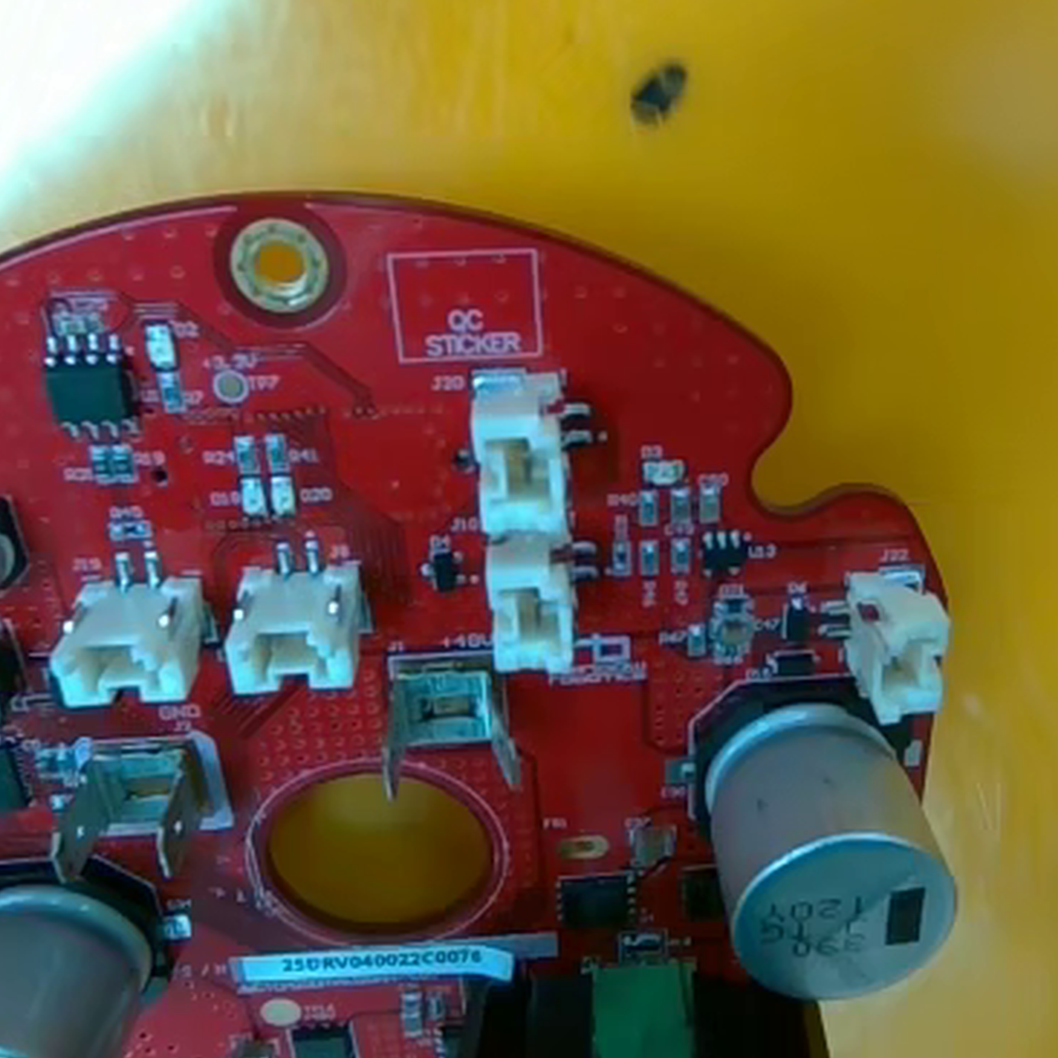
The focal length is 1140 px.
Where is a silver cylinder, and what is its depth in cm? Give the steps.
Location: (822, 857)
Endpoints: (799, 705), (859, 991)
Size in the image = sqrt((859 - 799)^2 + (991 - 705)^2) = 292 px
Actual size ≈ 2.2 cm
Depth = focal length * actual size / size in the image = 1140 * 2.2 / 292 = 8.6 cm
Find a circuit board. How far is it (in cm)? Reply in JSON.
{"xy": [229, 515], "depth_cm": 8.2}
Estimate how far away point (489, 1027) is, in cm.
9.3
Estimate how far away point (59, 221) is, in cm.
8.4
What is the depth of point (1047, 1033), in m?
0.120
